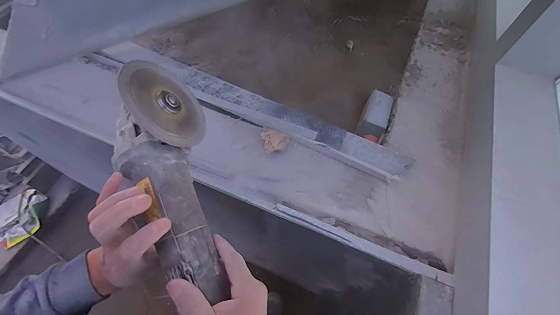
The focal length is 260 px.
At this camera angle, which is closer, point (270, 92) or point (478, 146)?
point (478, 146)

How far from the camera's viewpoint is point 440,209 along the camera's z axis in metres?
0.501

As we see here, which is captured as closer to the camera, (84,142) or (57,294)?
(57,294)

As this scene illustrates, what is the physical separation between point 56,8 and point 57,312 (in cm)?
63.7

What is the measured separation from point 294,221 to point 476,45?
2.365ft

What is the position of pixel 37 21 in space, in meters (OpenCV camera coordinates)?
(-0.530, -0.297, 0.574)

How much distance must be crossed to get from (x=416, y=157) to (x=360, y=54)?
1.353ft

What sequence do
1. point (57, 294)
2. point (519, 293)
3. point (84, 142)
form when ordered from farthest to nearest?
point (84, 142) → point (519, 293) → point (57, 294)

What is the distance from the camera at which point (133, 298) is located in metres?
1.166

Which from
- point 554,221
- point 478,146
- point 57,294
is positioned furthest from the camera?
point 478,146

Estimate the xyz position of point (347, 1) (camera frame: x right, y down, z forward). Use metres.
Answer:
(0.239, -0.549, 0.923)

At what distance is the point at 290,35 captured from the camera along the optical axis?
80.7 centimetres

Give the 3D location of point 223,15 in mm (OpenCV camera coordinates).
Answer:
(-173, -436, 809)

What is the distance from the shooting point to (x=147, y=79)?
0.285 metres

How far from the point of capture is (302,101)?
0.748 metres

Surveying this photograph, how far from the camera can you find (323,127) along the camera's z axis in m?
0.576

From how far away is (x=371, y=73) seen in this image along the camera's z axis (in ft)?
2.538

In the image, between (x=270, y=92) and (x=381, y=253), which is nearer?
(x=381, y=253)

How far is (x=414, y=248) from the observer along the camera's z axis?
47.9 centimetres

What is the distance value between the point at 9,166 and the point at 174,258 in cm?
183.6

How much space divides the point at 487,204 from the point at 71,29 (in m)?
0.927

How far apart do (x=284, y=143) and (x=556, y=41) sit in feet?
1.823

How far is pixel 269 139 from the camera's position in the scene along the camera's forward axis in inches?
21.19
